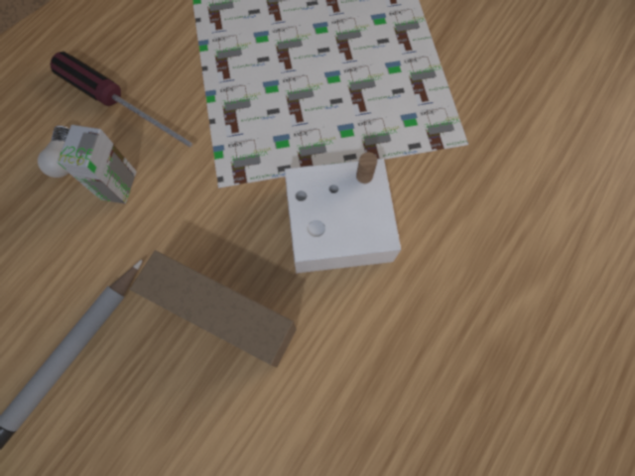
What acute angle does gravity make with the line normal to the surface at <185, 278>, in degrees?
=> roughly 0 deg
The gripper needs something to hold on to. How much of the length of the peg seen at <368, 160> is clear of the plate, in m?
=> roughly 0.024 metres
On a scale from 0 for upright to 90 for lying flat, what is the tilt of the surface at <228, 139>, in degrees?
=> roughly 90 deg
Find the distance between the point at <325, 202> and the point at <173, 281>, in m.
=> roughly 0.117 metres
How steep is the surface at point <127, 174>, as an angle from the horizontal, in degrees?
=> roughly 90 deg
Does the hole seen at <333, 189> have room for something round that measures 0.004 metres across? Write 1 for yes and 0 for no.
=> 1
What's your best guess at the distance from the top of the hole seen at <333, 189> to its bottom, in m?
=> roughly 0.012 metres
